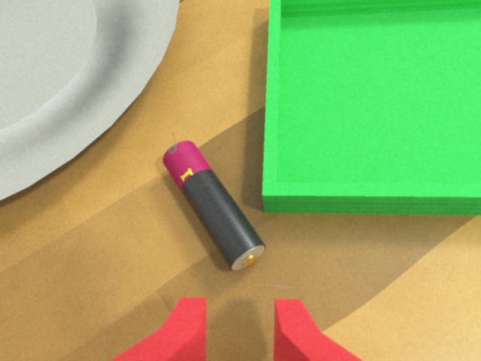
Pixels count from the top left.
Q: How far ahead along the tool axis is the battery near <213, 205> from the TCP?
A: 1.1 inches
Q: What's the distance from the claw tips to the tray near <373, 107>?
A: 4.0 inches
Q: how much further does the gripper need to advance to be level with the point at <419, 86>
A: 2.4 inches
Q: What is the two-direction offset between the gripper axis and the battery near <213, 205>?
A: 0.4 inches to the left, 1.1 inches up
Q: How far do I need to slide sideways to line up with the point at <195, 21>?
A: 0.9 inches to the left
